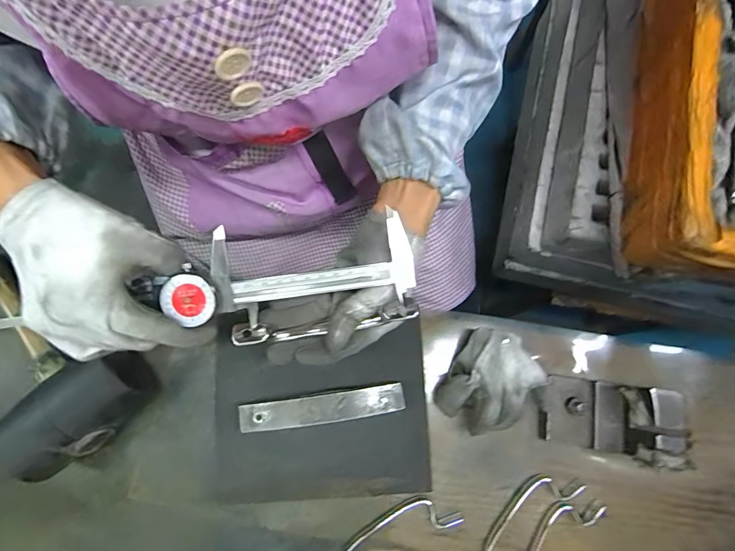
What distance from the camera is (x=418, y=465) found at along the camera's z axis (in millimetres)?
378

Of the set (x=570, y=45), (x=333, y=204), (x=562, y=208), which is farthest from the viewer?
(x=570, y=45)

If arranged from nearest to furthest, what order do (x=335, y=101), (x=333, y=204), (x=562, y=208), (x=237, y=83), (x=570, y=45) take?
(x=237, y=83), (x=335, y=101), (x=333, y=204), (x=562, y=208), (x=570, y=45)

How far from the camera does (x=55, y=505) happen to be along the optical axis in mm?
381

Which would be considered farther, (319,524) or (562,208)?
(562,208)

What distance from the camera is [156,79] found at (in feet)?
0.701

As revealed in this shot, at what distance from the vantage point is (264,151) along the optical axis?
0.360 meters

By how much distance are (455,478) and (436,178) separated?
0.935ft

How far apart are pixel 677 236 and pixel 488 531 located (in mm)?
312

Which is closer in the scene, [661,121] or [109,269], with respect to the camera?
[109,269]

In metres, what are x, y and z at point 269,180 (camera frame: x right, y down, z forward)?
(-0.096, -0.094, 0.389)

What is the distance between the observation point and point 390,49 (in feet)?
0.820

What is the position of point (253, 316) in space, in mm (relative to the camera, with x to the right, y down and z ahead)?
(-82, 29, 283)

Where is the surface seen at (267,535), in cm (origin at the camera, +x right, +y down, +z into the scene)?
(-9.5, 24.6, 37.3)

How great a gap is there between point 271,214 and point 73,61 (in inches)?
8.76

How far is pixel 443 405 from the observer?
37.7cm

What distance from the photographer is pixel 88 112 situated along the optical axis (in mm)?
273

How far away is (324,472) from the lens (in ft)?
1.242

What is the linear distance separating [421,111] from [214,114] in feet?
0.510

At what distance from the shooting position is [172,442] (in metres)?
0.389

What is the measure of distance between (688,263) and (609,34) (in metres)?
0.355

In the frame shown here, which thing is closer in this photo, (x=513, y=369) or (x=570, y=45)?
(x=513, y=369)

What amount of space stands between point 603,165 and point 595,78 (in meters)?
0.131
